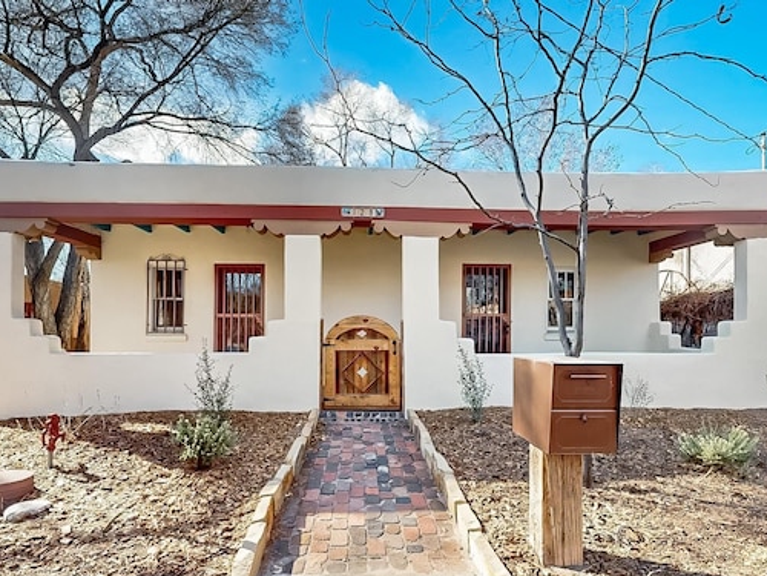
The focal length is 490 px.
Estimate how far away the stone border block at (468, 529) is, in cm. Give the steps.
Opposite edges: (456, 506), (469, 550)
Actual size ≈ 34.6 cm
Size in pixels = √((469 − 456)² + (550 − 506)²) = 46 px
Depth = focal length × actual size / size in pixels = 490 × 34.6 / 46 = 368.6 cm
